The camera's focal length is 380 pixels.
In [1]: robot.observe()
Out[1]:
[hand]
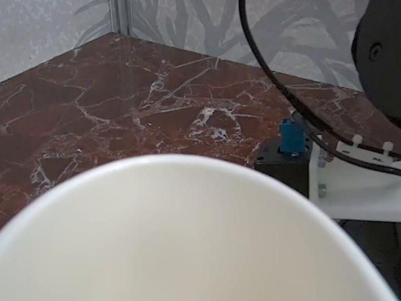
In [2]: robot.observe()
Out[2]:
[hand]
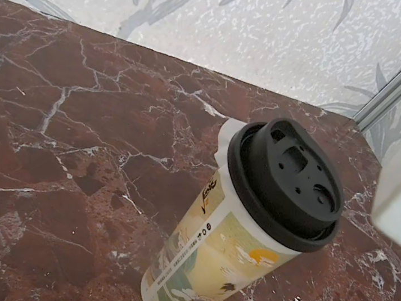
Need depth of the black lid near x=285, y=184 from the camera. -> As far as I can tell, the black lid near x=285, y=184 is 22.4 cm from the camera.
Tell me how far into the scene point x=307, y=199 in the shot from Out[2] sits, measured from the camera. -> Measured from the camera, point x=307, y=199 in the shot from Out[2] is 23.1 cm away.
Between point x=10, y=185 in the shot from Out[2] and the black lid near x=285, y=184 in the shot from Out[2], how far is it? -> The distance separating the black lid near x=285, y=184 in the shot from Out[2] and point x=10, y=185 in the shot from Out[2] is roughly 24.9 cm.
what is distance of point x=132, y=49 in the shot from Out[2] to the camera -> The picture puts point x=132, y=49 in the shot from Out[2] at a depth of 58.9 cm.
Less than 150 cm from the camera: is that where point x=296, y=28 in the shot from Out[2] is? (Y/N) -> Y
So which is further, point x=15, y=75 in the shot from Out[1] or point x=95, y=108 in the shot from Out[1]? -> Of point x=15, y=75 in the shot from Out[1] and point x=95, y=108 in the shot from Out[1], the one with the larger depth is point x=15, y=75 in the shot from Out[1].
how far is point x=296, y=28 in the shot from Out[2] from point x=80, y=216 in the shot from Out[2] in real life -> The segment joining point x=80, y=216 in the shot from Out[2] and point x=296, y=28 in the shot from Out[2] has a length of 53.3 cm.
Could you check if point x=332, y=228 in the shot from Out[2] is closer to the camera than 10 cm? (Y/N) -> N
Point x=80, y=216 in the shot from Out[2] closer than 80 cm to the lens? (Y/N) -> Y
